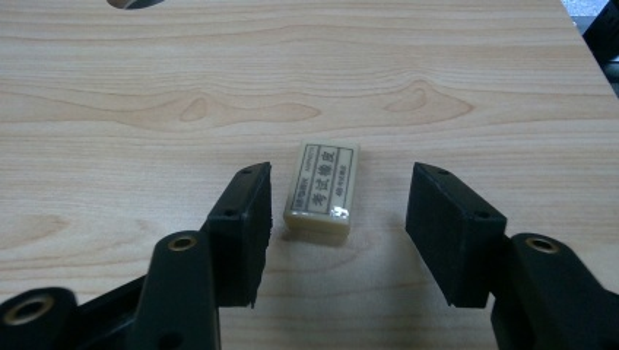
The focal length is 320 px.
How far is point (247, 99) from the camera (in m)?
0.149
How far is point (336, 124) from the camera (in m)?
0.138
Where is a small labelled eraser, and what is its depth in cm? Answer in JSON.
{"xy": [318, 203], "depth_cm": 10.6}
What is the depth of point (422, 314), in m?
0.098
